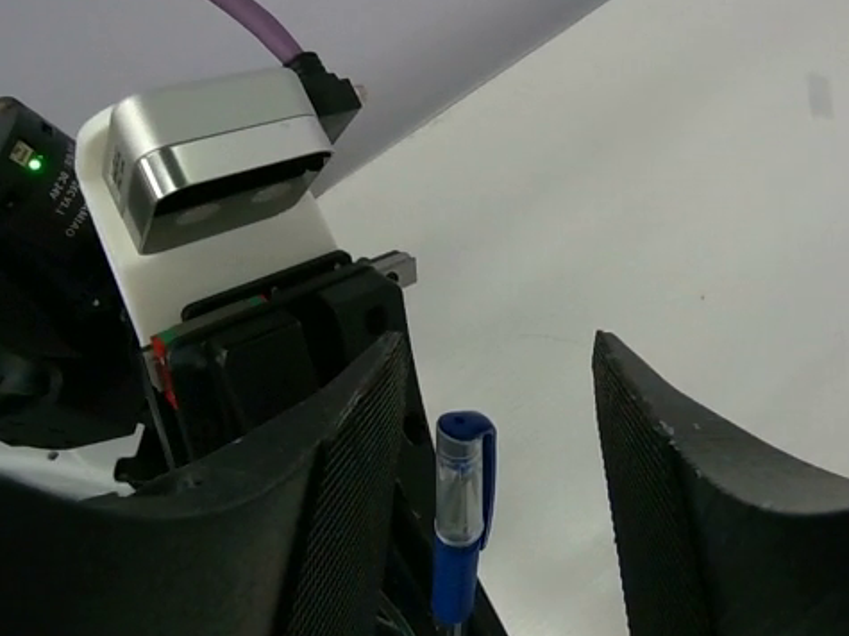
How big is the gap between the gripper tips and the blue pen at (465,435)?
20 mm
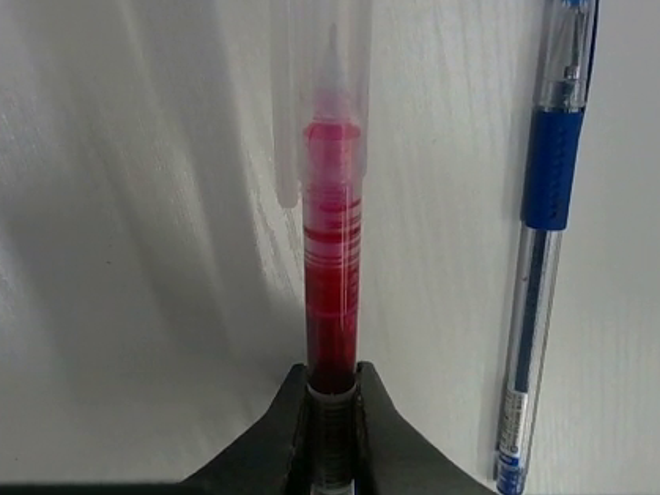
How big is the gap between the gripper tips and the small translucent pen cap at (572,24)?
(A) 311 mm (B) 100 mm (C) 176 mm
B
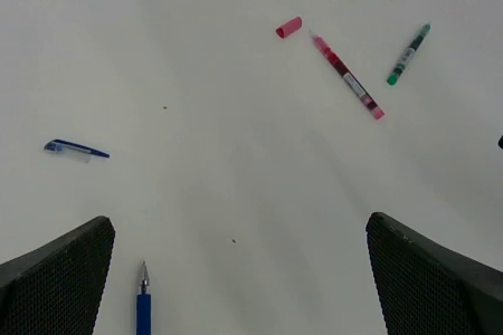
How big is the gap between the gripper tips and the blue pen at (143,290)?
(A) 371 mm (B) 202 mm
B
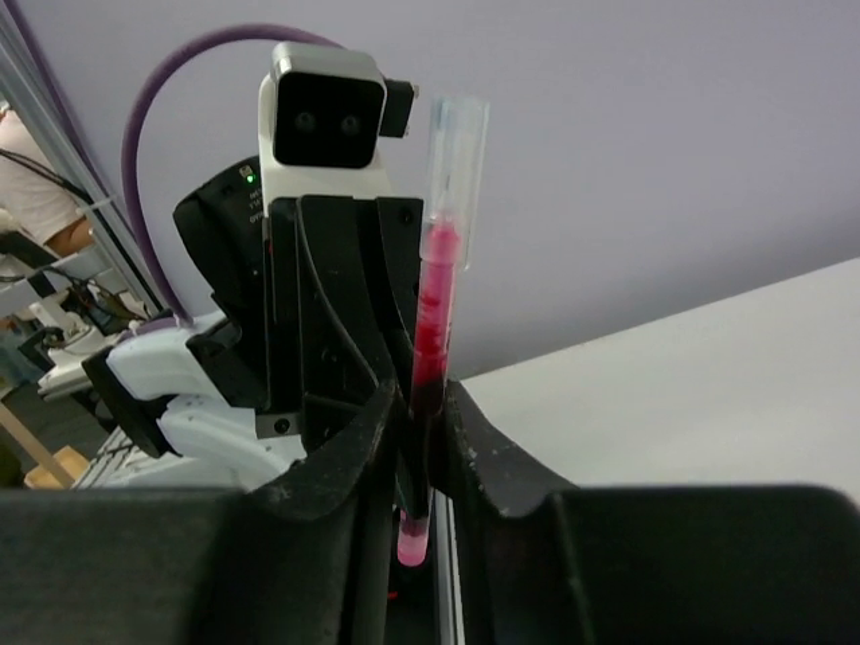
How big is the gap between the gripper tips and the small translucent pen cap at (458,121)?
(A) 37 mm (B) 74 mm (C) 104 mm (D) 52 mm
B
